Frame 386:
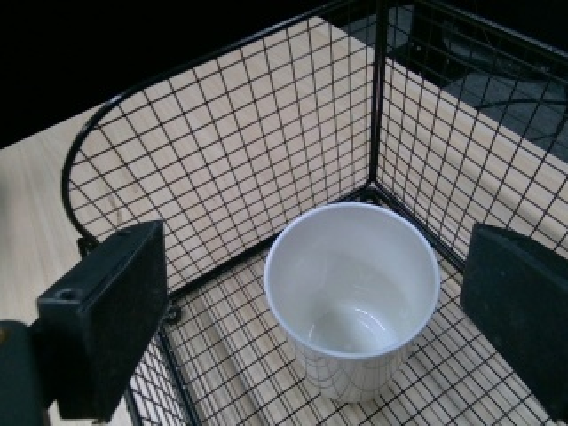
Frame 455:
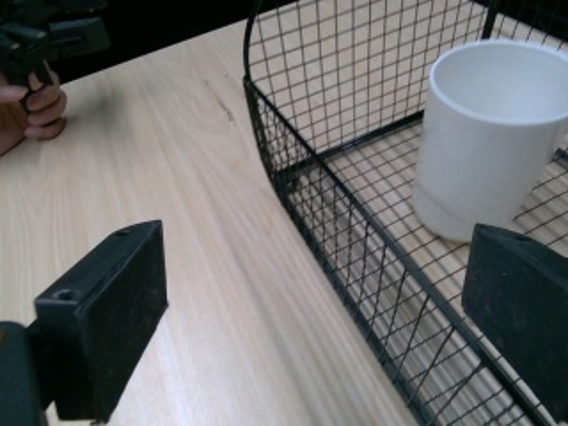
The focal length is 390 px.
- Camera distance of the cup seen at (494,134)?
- About 178 mm
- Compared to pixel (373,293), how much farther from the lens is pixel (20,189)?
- About 110 mm
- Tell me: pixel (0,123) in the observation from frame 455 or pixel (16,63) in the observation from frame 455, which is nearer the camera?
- Pixel (16,63) in the observation from frame 455
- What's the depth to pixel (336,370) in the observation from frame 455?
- About 224 mm
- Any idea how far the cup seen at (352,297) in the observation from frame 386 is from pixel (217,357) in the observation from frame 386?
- About 99 mm
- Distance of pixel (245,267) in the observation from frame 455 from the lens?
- About 274 mm
